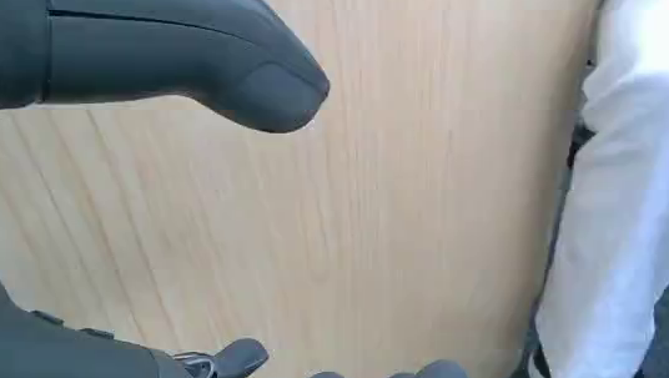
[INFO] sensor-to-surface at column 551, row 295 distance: 57.2 centimetres.
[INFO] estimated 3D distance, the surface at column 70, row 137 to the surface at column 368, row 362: 32.5 centimetres.
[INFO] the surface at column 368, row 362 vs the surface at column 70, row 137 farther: The surface at column 368, row 362.
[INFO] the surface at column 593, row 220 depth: 49.0 centimetres.
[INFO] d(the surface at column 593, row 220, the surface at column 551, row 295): 11.8 centimetres.
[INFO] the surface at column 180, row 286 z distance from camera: 27.9 centimetres.
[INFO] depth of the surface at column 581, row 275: 51.6 centimetres.
